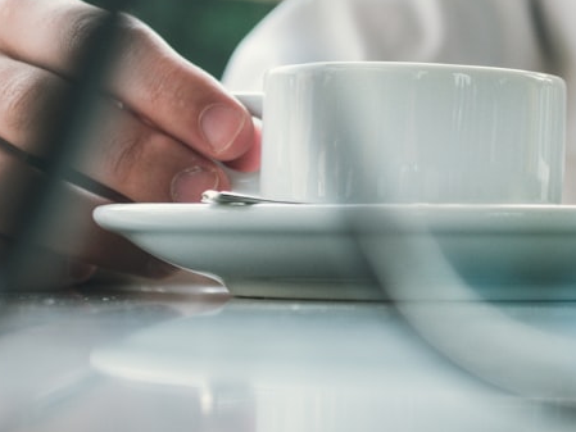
**Please tell me the depth of the white ceramic cup near (409, 133) as seen from the camera.**
approximately 17.8 in

**Distance of the white saucer near (454, 228) from the lens?**
approximately 16.1 in

